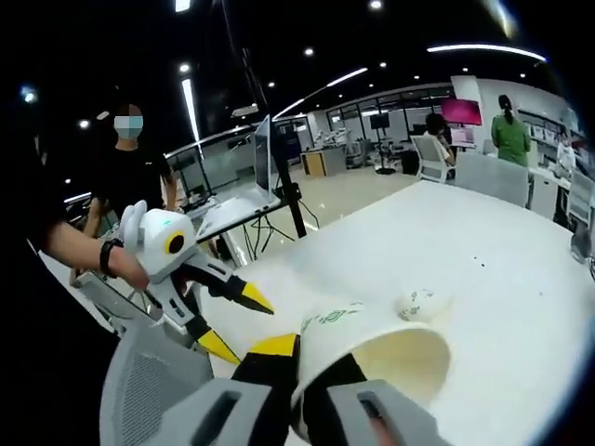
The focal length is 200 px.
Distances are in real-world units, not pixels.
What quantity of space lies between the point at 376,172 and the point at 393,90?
240.9 cm

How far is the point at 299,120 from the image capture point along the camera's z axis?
499.5cm

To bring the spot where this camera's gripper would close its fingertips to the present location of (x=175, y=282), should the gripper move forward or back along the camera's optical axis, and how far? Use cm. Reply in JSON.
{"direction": "forward", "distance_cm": 7.2}

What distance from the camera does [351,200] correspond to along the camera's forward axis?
111.34 inches

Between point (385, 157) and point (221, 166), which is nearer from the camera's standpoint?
point (385, 157)

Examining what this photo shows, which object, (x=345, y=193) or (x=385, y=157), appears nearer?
(x=345, y=193)

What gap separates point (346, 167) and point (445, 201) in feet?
14.434

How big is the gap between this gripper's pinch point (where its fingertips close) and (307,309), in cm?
26.3

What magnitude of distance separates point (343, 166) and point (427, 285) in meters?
4.724

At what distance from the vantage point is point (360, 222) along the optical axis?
65.1 centimetres

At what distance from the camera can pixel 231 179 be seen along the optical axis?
5.117 metres

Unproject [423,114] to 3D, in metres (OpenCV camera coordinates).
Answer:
(3.120, -3.118, 3.389)

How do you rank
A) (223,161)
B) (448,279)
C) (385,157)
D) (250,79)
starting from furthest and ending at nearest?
(223,161) → (385,157) → (250,79) → (448,279)

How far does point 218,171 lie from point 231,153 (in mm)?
615

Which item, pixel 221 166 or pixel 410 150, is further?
pixel 221 166

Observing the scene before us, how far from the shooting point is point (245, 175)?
5.152 metres

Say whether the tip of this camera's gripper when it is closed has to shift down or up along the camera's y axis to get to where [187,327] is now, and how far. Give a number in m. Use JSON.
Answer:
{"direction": "down", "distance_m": 0.037}

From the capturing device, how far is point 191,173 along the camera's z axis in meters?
4.681

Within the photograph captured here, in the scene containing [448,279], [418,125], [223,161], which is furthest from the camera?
[223,161]

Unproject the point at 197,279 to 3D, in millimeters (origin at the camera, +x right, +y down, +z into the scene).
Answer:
(-129, 51, 223)

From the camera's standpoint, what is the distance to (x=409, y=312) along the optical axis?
0.262m

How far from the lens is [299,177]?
5.160m

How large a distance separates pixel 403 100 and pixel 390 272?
5488 mm

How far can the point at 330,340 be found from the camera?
0.070 meters

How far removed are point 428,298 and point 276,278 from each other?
35.6 centimetres

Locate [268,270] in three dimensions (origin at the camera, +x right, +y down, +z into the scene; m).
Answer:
(-0.083, 0.087, 0.528)

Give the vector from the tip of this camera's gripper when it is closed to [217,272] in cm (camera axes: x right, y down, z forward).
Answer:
(-11.3, -1.4, 9.9)
